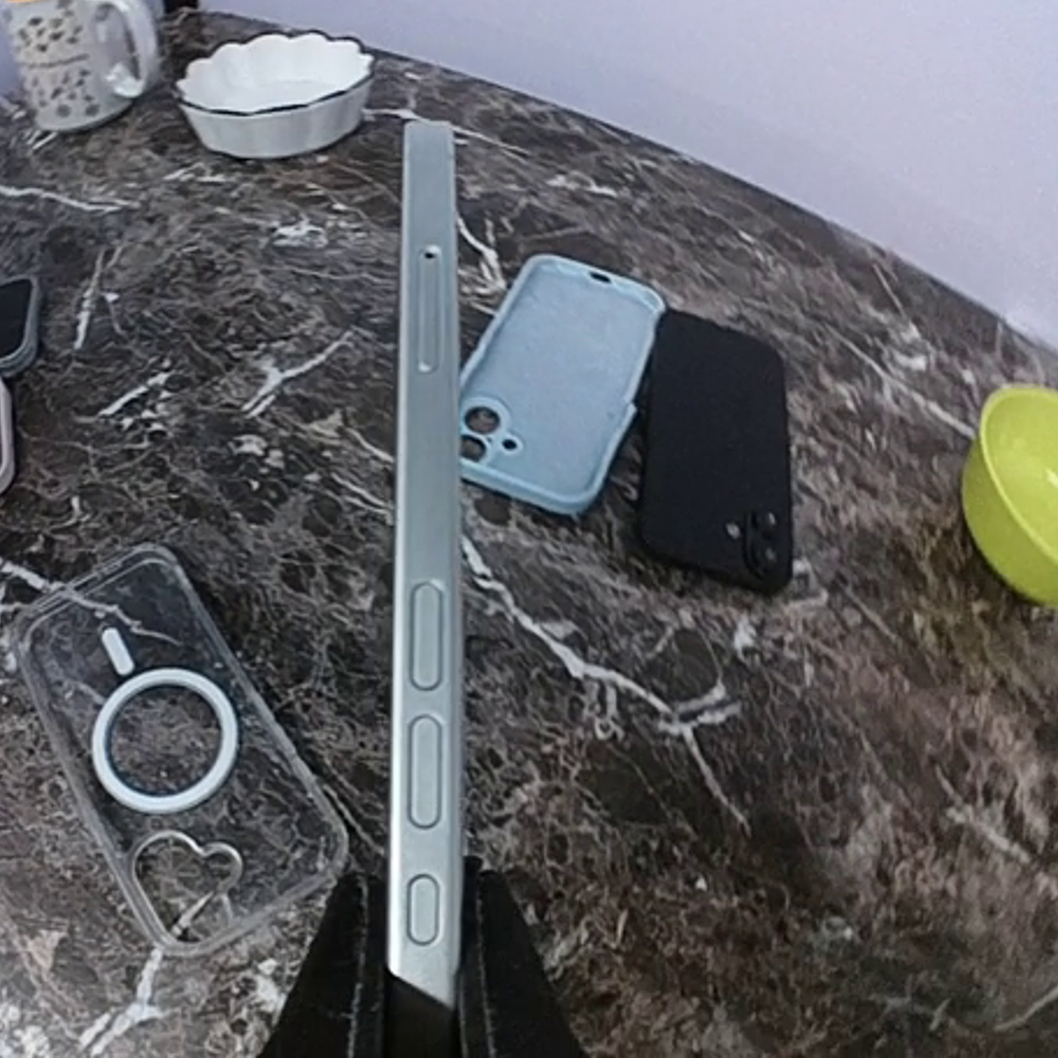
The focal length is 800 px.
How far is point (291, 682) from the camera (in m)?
0.283
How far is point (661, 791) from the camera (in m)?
0.258
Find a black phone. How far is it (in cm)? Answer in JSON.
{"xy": [715, 475], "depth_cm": 32.7}
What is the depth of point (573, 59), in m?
0.537
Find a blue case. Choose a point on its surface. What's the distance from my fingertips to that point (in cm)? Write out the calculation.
Where the fingertips would meet: pixel (420, 905), depth ≈ 9.4 cm
Blue case: pixel (549, 382), depth ≈ 36.3 cm
Forward = object depth - fingertip depth = 36.3 - 9.4 = 26.9 cm
Right of the fingertips ≈ 6.1 cm
Down from the fingertips ≈ -10.7 cm
Distance = sqrt(forward^2 + right^2 + down^2) = sqrt(26.9^2 + 6.1^2 + (-10.7)^2) = 29.6 cm
